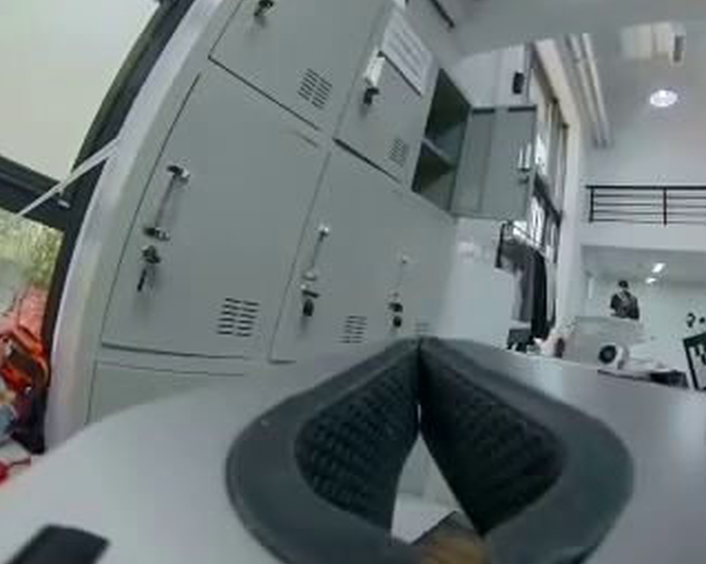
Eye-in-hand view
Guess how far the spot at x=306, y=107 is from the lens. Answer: From the viewpoint of this photo, the spot at x=306, y=107 is 59.3 cm away.
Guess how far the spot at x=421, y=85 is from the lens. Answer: From the viewpoint of this photo, the spot at x=421, y=85 is 80.8 cm away.
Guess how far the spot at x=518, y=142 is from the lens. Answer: From the viewpoint of this photo, the spot at x=518, y=142 is 93.4 cm away.
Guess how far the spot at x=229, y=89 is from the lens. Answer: From the viewpoint of this photo, the spot at x=229, y=89 is 48.6 cm away.
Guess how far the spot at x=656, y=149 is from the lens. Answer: From the viewpoint of this photo, the spot at x=656, y=149 is 450.9 cm away.
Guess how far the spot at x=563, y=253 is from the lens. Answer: From the viewpoint of this photo, the spot at x=563, y=253 is 498.9 cm away.
